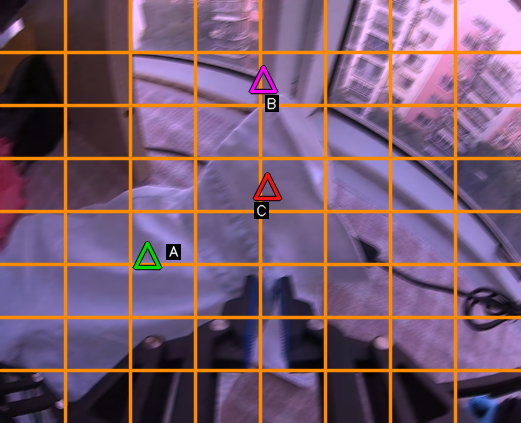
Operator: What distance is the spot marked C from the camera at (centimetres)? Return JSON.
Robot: {"answer_cm": 11.5}
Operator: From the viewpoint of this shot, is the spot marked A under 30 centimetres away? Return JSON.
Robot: {"answer": true}
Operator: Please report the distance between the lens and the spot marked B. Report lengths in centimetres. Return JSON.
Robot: {"answer_cm": 14.9}
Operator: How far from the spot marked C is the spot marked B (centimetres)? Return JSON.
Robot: {"answer_cm": 9.7}
